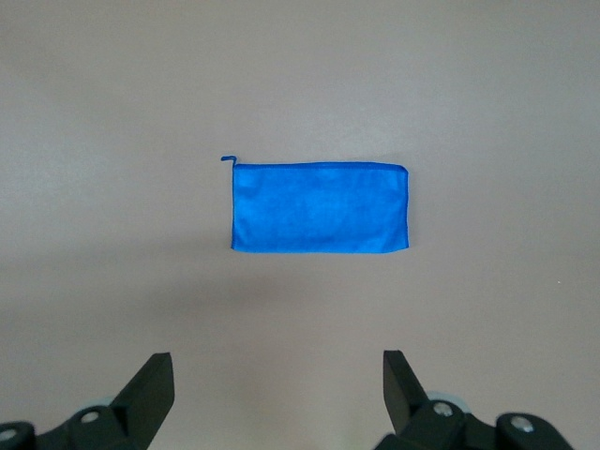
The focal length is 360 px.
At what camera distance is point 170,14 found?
57.1 cm

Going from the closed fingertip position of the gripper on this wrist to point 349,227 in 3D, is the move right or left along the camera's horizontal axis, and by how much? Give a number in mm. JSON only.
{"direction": "right", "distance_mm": 90}

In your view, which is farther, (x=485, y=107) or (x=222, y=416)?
(x=222, y=416)

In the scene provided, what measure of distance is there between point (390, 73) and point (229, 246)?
1.271 ft

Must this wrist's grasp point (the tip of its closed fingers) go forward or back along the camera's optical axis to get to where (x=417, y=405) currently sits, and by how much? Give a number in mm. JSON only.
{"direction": "back", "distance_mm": 50}

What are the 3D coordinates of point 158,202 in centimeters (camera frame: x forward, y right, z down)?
(61.4, -24.3, -4.0)

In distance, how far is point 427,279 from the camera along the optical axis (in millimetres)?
624

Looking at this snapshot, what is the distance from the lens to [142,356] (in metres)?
0.652

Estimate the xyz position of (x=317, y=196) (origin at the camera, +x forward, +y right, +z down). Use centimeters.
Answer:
(60.8, 2.5, -5.0)

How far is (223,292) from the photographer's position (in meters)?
0.633

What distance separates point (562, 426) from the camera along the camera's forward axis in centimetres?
65.7

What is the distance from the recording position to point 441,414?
0.335ft

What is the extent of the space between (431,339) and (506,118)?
0.393 metres

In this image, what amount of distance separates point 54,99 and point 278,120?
37.2cm

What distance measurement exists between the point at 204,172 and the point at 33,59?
32.9 centimetres

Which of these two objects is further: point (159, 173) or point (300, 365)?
point (300, 365)

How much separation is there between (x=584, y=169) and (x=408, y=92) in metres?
0.320

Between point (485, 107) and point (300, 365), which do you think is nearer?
point (485, 107)

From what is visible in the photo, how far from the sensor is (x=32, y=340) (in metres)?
0.651

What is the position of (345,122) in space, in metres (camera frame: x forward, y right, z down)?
(0.590, 0.070, -0.170)

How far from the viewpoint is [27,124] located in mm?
599

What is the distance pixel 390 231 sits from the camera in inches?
24.10

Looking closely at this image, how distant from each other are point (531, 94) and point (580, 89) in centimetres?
7.8

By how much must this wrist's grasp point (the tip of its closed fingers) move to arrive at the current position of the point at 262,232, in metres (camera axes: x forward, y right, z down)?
(0.453, -0.056, -0.050)

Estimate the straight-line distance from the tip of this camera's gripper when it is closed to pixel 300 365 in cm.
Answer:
52.1
